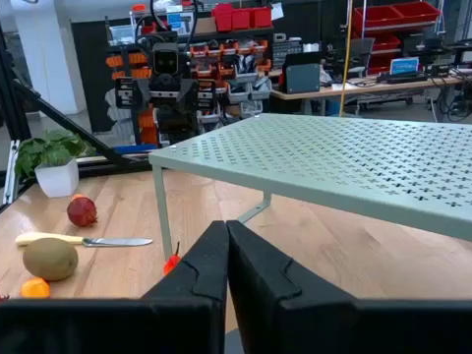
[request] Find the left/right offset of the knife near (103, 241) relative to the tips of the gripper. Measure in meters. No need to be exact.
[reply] 0.14 meters left or so.
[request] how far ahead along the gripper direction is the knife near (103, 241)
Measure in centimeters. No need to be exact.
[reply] Still 32 centimeters.
